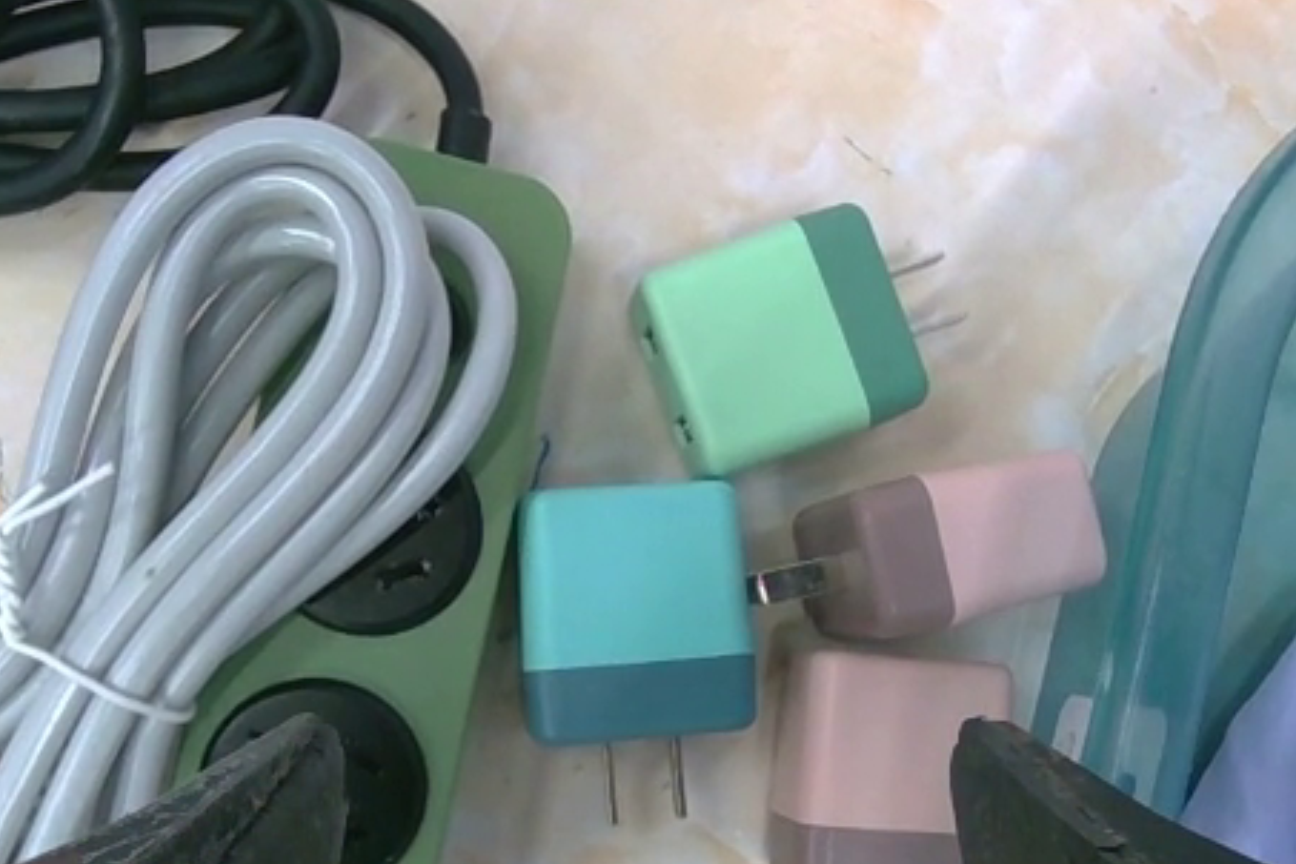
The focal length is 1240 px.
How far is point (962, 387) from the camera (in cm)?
26.0
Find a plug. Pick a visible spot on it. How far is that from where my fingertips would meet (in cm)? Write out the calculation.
Where the fingertips would meet: at (657, 743), depth ≈ 14.9 cm
Plug: at (776, 341), depth ≈ 22.5 cm
Ahead = object depth - fingertip depth = 22.5 - 14.9 = 7.6 cm
Right of the fingertips ≈ 2.0 cm
Down from the fingertips ≈ -6.2 cm
Straight-line distance = √(ahead² + right² + down²) = √(7.6² + 2.0² + (-6.2)²) = 10.0 cm
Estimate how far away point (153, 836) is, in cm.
10.2
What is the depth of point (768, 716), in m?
0.248
